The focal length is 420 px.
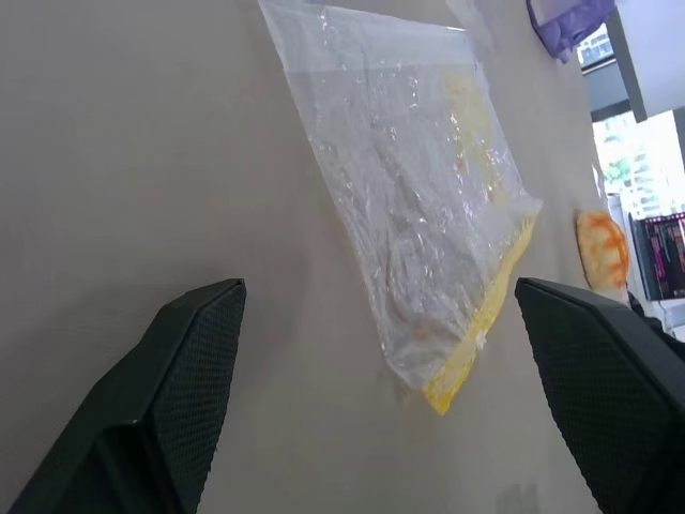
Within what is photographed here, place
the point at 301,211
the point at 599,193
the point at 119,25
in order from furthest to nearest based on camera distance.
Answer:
the point at 599,193 → the point at 301,211 → the point at 119,25

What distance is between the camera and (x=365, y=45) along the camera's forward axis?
0.480 ft

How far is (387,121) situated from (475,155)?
8.4 cm

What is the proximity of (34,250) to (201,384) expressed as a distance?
36 mm

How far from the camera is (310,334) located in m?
0.111

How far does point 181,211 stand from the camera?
0.091 m

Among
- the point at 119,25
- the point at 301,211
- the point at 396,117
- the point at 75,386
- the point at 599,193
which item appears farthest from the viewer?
the point at 599,193

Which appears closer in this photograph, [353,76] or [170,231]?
[170,231]

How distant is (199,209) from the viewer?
9.4cm

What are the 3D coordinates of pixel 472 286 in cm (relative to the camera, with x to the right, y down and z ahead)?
(5.6, 1.0, 17.8)

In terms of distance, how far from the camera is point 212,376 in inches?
3.07

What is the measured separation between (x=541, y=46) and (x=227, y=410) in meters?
0.552

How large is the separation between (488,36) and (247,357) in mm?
295

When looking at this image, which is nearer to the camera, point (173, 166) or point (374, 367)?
point (173, 166)

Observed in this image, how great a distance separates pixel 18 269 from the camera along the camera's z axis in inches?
2.67

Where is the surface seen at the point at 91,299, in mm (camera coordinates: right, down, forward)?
(-44, 6, 73)

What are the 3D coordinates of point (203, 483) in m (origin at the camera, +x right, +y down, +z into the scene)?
(-0.023, 0.038, 0.071)

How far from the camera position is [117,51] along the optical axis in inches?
3.45

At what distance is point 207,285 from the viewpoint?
92 millimetres

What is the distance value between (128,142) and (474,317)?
0.459 feet

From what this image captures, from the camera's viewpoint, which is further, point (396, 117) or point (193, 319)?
point (396, 117)

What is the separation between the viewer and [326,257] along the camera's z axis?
0.121 metres

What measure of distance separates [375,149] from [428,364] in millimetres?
74
